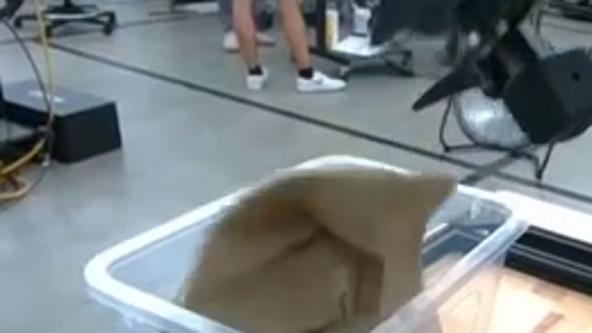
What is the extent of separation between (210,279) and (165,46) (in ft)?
15.62

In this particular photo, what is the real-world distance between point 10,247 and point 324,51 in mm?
2242

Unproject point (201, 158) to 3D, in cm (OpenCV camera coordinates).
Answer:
(-39.0, -2.5, 342.7)

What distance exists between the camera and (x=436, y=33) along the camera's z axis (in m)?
0.36

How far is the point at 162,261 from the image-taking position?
0.50 meters

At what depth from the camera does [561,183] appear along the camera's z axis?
10.165 feet

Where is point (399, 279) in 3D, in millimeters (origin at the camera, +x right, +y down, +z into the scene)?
(66, 71, 462)

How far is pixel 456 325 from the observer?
0.48 meters

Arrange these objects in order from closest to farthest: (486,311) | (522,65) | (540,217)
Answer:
1. (522,65)
2. (486,311)
3. (540,217)

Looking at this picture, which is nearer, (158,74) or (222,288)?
(222,288)

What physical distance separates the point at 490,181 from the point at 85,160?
1724 millimetres

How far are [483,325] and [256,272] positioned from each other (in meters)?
0.18

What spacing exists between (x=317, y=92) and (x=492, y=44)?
389.6 centimetres

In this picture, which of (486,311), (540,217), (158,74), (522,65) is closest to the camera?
(522,65)

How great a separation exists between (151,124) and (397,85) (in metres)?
1.43

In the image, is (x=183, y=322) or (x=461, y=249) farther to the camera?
(x=461, y=249)

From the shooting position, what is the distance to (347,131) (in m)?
3.70

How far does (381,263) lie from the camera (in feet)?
1.53

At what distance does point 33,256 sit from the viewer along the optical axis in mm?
2647

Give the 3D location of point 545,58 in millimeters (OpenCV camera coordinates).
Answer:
(134, -59, 388)

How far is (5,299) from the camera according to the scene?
2.41m

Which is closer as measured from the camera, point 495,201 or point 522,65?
point 522,65

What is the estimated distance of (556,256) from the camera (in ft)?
2.42
